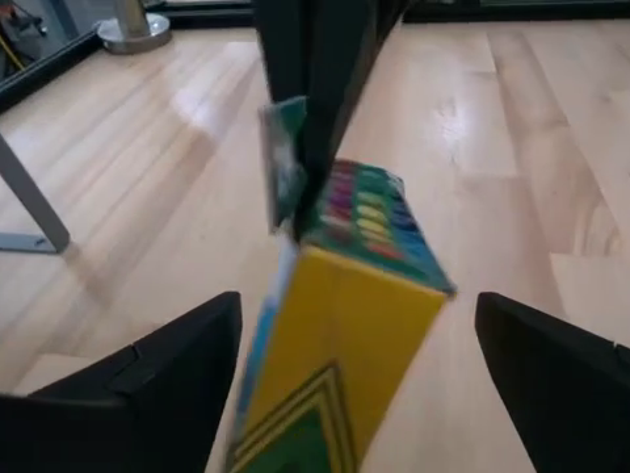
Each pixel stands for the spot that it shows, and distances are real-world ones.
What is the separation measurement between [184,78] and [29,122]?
6.65 inches

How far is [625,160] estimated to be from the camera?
30.9 cm

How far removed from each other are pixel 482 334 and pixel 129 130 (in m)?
0.40

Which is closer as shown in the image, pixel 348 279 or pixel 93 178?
pixel 348 279

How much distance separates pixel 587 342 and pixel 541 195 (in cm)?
24.6

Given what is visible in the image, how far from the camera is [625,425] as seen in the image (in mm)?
60

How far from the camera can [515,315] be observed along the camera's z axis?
0.09m

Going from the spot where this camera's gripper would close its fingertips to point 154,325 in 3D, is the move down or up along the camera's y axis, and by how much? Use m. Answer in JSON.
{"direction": "down", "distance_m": 0.029}

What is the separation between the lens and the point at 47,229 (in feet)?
0.91

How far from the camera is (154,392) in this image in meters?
0.06

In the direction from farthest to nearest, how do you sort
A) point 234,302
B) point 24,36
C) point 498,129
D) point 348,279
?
point 24,36, point 498,129, point 234,302, point 348,279

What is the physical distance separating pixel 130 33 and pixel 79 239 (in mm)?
404

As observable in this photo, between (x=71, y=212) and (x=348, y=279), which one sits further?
(x=71, y=212)

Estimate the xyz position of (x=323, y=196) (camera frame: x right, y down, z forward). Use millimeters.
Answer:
(2, -9, 94)

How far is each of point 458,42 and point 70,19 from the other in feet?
8.77

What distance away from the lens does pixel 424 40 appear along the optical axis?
0.52 metres

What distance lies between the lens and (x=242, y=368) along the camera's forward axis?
0.21 m

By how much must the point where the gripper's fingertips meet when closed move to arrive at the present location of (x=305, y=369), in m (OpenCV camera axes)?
(-0.014, 0.003, -0.037)

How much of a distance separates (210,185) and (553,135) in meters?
0.28

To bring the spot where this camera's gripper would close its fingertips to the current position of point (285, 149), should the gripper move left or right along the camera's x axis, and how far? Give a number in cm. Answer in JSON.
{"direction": "left", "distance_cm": 1.9}

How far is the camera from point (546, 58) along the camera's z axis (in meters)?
0.46

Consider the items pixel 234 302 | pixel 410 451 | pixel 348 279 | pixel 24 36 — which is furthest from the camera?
pixel 24 36

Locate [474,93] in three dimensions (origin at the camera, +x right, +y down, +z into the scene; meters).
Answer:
(0.155, -0.138, 0.408)

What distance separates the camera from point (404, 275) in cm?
6.8

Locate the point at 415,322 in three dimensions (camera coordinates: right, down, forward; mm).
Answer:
(16, 14, 68)

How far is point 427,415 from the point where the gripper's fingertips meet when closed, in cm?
10.4
